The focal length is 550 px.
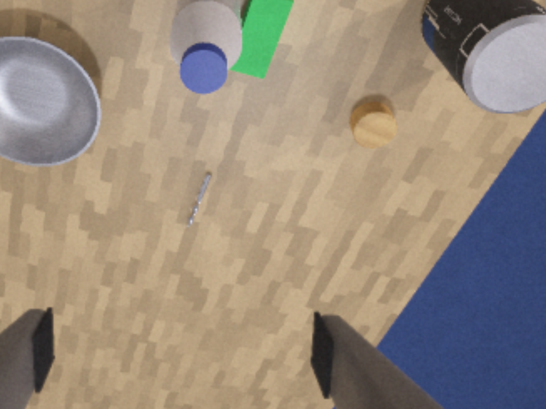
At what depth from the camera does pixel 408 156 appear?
1.914ft

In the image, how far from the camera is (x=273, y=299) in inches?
27.64

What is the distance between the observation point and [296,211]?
24.31 inches

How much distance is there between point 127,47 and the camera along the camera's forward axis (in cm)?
48.4

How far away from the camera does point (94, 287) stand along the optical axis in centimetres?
67.2

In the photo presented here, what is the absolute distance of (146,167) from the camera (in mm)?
567

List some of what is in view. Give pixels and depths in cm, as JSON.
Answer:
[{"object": "bottle", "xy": [206, 29], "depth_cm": 35.2}, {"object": "block", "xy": [262, 29], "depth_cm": 46.3}, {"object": "can", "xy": [498, 42], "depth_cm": 39.7}, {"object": "bowl", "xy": [29, 100], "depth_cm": 50.3}]

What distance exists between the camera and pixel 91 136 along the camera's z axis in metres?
0.51
